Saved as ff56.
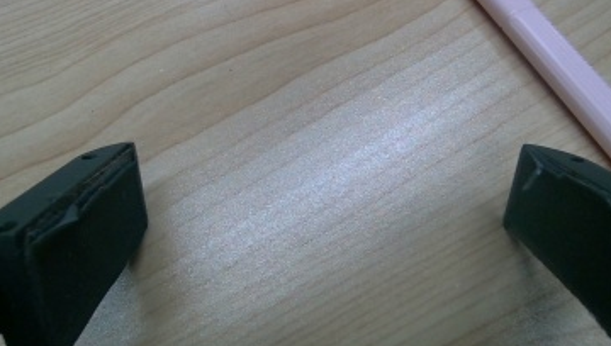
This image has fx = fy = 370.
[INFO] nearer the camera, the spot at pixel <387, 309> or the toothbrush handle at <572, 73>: The spot at pixel <387, 309>.
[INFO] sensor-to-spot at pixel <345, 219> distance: 3.8 inches.
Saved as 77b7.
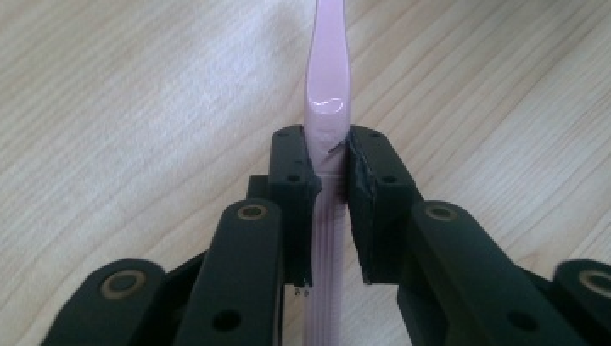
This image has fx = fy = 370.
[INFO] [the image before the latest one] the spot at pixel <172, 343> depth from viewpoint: 3.4 inches.
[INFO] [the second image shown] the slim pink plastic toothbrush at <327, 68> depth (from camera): 3.8 inches.
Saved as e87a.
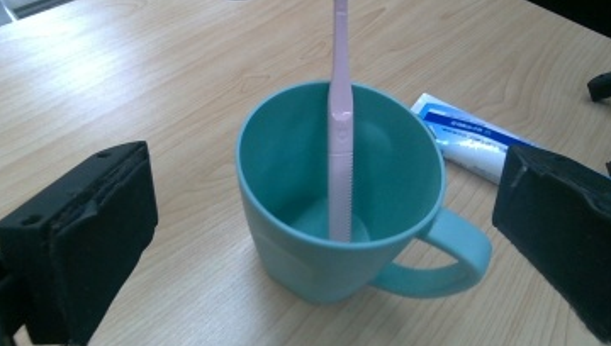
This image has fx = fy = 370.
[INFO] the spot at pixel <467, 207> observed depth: 10.3 inches.
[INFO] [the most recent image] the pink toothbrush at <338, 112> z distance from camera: 6.7 inches.
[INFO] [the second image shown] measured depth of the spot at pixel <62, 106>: 5.5 inches.
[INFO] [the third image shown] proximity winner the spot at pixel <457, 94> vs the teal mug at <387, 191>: The teal mug at <387, 191>.
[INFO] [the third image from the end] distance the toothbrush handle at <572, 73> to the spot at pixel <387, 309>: 3.7 inches.
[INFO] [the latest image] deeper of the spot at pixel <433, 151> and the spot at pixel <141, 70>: The spot at pixel <141, 70>.
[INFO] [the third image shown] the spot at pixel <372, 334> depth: 8.2 inches.
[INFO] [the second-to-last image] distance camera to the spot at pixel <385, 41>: 6.2 inches.
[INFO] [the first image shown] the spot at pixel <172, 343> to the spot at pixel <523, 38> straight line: 5.4 inches.
